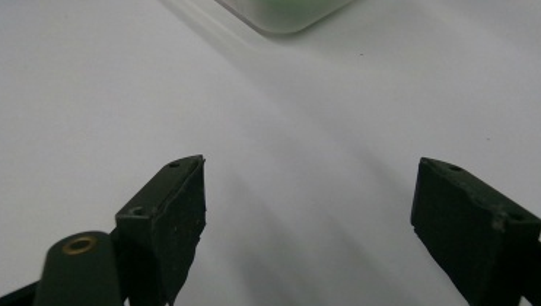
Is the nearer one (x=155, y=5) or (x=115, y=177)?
(x=115, y=177)

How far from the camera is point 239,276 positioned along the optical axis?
118 millimetres

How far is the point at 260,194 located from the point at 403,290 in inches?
2.59

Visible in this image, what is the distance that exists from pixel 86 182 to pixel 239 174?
0.066 m

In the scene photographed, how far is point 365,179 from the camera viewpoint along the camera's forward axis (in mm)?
140

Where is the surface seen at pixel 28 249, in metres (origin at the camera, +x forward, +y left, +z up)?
(0.122, 0.092, -0.037)

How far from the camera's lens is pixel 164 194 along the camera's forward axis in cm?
7.4

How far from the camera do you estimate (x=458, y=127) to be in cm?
15.8

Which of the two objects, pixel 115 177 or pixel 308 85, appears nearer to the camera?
pixel 115 177

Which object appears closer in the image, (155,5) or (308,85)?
(308,85)

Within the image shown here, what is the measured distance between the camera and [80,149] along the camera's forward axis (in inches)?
5.76

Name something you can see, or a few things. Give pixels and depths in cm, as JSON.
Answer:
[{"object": "bin", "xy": [290, 10], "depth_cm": 17.0}]

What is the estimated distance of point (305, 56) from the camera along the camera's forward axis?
184 mm

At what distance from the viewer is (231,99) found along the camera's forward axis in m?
0.164

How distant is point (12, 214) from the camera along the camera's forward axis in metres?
0.130

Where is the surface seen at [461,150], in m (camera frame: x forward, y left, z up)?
(0.150, -0.092, 0.001)

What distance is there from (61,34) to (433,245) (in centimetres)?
21.9

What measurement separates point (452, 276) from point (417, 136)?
3.49 inches
